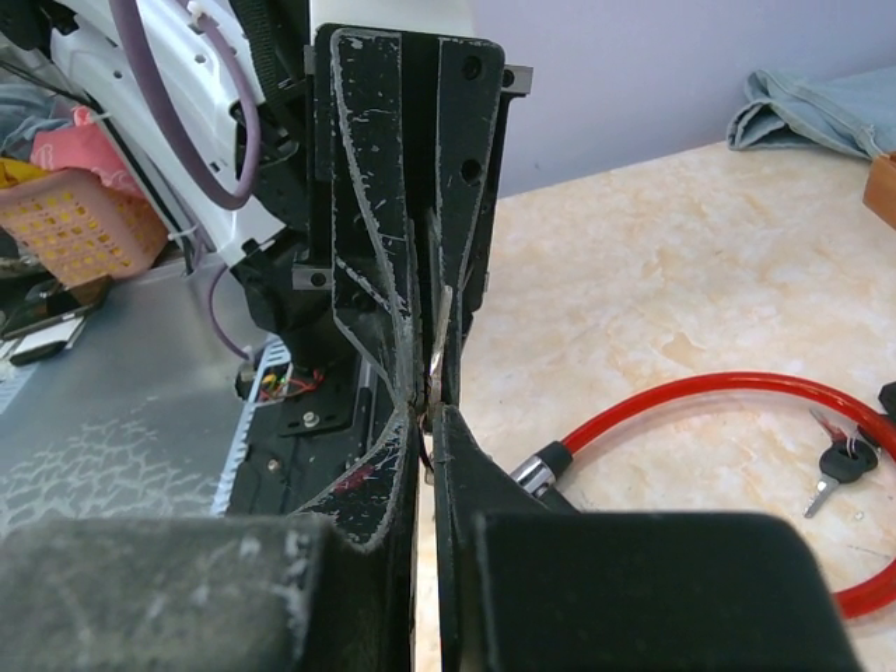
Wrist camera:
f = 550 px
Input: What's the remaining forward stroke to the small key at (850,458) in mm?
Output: Roughly 78 mm.
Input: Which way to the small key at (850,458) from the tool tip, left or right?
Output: I'd say right.
